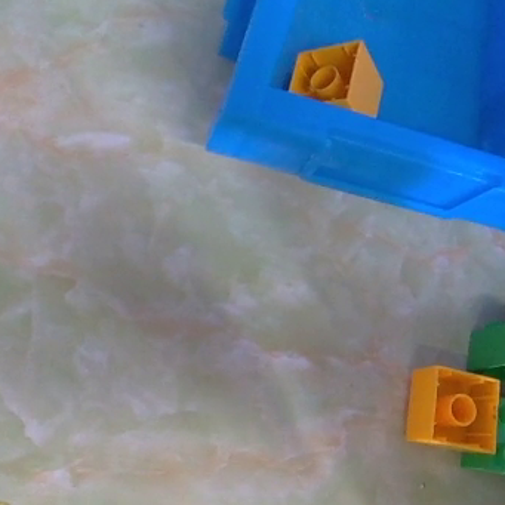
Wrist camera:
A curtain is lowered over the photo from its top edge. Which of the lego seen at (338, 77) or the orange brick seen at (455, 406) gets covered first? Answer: the lego
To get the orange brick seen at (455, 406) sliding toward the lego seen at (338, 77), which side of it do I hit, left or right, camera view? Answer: right
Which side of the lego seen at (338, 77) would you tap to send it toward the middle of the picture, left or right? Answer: right
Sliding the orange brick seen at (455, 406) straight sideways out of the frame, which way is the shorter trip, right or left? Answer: right
